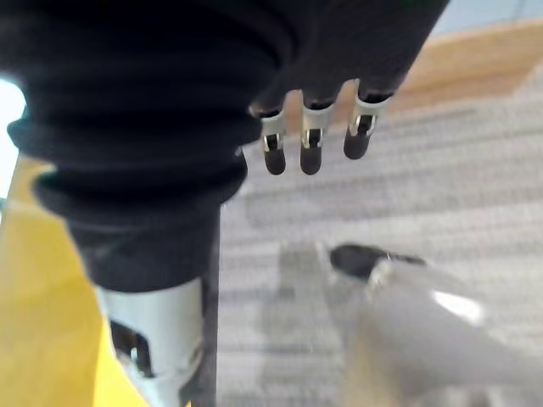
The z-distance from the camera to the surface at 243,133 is 6.7 cm.
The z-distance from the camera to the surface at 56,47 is 4.4 cm.
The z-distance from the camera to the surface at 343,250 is 49.0 cm.
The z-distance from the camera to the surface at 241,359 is 61.3 cm.
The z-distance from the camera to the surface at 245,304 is 63.5 cm.
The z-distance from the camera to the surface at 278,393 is 57.8 cm.
